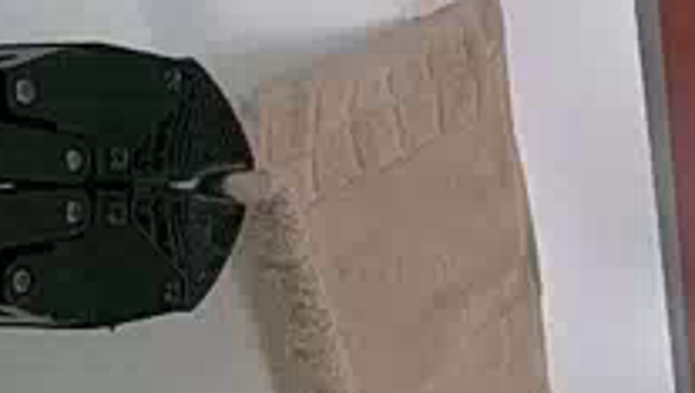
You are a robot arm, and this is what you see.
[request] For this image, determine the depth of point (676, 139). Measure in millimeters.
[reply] 2384
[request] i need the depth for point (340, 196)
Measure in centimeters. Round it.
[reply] 37
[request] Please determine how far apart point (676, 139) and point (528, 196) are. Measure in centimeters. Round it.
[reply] 217
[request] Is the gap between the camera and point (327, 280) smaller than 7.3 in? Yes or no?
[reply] no
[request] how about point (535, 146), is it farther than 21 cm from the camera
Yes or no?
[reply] yes
